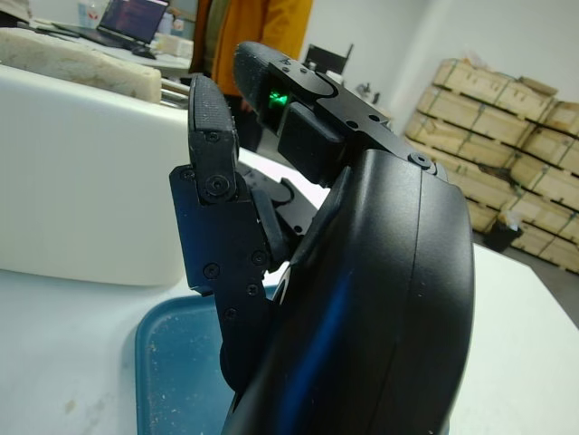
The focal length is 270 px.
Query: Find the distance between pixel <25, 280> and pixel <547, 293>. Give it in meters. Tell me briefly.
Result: About 0.78 m, straight-line.
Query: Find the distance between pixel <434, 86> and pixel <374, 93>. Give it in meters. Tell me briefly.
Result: About 0.72 m, straight-line.
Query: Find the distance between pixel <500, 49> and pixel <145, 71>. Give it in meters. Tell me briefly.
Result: About 3.89 m, straight-line.
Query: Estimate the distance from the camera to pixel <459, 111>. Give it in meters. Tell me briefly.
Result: Maybe 2.84 m.
